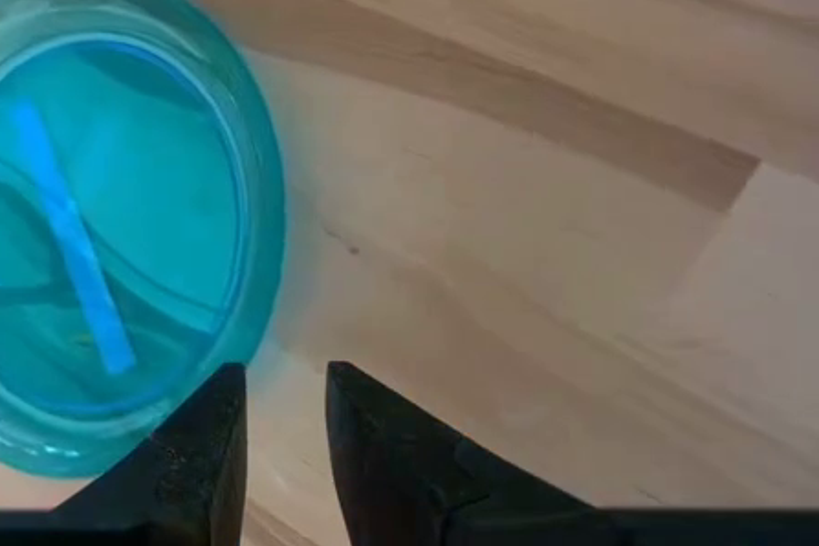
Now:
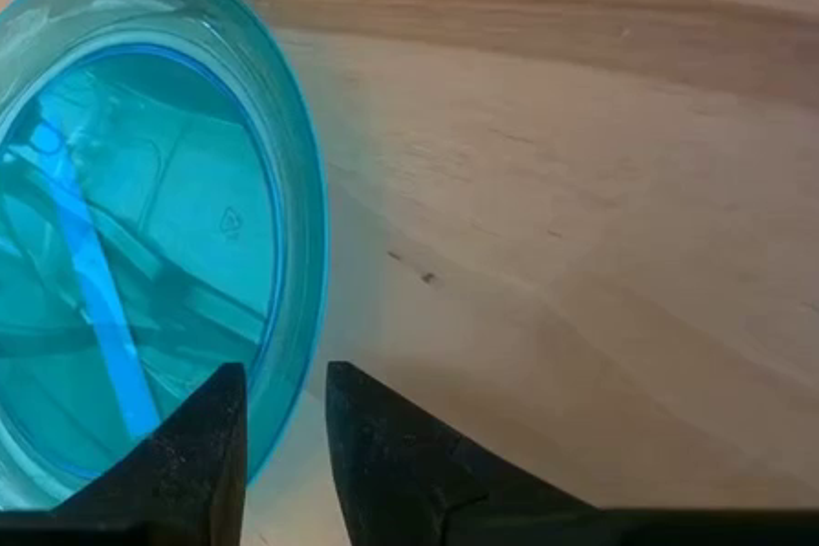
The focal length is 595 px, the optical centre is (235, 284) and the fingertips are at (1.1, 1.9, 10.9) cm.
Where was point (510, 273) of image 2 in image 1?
[410, 251]
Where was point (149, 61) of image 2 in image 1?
[127, 57]
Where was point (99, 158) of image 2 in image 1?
[76, 136]
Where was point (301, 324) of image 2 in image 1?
[262, 284]
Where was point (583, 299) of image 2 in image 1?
[459, 272]
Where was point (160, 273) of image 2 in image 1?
[133, 237]
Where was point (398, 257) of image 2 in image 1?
[332, 234]
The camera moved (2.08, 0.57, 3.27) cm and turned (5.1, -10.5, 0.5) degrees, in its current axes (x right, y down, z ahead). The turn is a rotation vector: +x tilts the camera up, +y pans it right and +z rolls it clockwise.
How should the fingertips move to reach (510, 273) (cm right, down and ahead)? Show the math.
Match in image 1: (410, 251)
Lens distortion: small
Without the rotation = (410, 251) rotated by (-5.1, 10.5, -0.5) degrees = (536, 302)
Shift in y = 302 − 273 = 29 px
Pixels from centre = 302 − 284 = 18 px
Depth = (focal length × move down − pixels from centre × move ahead) / shift = (595 × 0.57 − 18 × 3.27) / 29 = (339.15 − 58.86) / 29 = 280.29 / 29 = 9.7 cm
Right of the camera = (x − centre x) × depth / focal length = (510 − 235) × 9.7 / 595 = 4.5 cm
Down from the camera = (y − centre y) × depth / focal length = (273 − 284) × 9.7 / 595 = -0.2 cm
Offset = (right, down, depth) − fingertips = (4.5, -0.2, 9.7) − (1.1, 1.9, 10.9) = (3.4, -2.1, -1.2) cm
Between the fingers? no
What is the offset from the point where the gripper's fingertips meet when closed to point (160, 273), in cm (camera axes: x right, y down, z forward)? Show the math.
Match in image 1: (133, 237)
Lens distortion: small
Without the rotation = (133, 237) rotated by (-5.1, 10.5, -0.5) degrees = (243, 291)
Shift in x = 243 − 160 = 83 px
Pixels from centre = 243 − 235 = 8 px
Depth = (focal length × move right − pixels from centre × move ahead) / shift = (595 × 2.08 − 8 × 3.27) / 83 = (1237.6 − 26.16) / 83 = 1211.44 / 83 = 14.6 cm
Right of the camera = (x − centre x) × depth / focal length = (160 − 235) × 14.6 / 595 = -1.8 cm
Down from the camera = (y − centre y) × depth / focal length = (273 − 284) × 14.6 / 595 = -0.3 cm
Offset = (right, down, depth) − fingertips = (-1.8, -0.3, 14.6) − (1.1, 1.9, 10.9) = (-2.9, -2.2, 3.7) cm
Between the fingers? no
